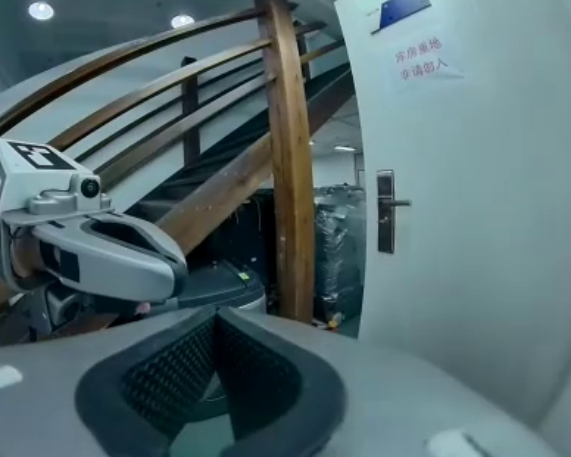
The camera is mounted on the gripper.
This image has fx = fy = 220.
Q1. Depth reading at the surface at (220, 121)?
A1. about 233.8 cm

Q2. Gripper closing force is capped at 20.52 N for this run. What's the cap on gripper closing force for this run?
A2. The closing force is capped at 20.52 N.

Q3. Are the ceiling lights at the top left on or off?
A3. Switched on

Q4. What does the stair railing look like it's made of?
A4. Brown wood

Q5. Estimate the real-world distance between the surface at (169, 161) and the brown wooden stair post located at (287, 167).
A5. about 156.5 cm

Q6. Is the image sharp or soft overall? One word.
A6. Soft

Q7. Can you tell me whether the surface at (296, 252) or the surface at (77, 263) is closer to the camera?
A7. the surface at (77, 263)

